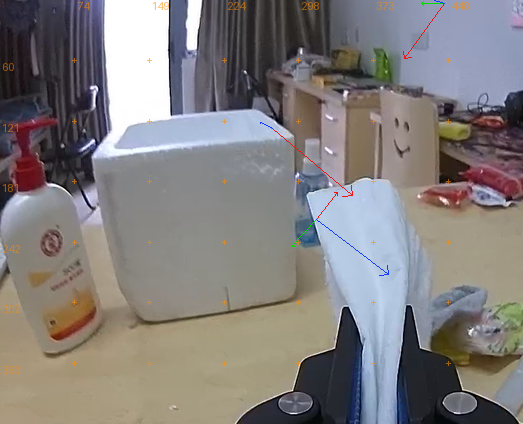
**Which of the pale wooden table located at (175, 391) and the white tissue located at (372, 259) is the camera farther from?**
The pale wooden table.

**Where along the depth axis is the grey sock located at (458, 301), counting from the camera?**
Around 30.9 centimetres.

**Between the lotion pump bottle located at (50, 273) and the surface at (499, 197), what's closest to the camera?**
The lotion pump bottle located at (50, 273).

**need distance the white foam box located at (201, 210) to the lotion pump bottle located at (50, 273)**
Around 14.5 centimetres.

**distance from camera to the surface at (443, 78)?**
Around 190.4 centimetres.

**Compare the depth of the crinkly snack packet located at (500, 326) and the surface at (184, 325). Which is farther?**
The surface at (184, 325).

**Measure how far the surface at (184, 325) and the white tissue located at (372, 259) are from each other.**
Around 30.6 centimetres.

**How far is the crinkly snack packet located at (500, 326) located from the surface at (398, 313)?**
Around 25.1 centimetres.

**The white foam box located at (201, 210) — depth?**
Around 36.5 centimetres.

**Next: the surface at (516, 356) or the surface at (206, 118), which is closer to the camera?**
The surface at (516, 356).

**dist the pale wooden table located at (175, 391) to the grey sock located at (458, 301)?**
Around 23.5 centimetres.

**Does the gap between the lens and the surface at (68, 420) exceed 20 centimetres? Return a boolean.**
True

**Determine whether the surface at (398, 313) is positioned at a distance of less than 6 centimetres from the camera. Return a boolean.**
False

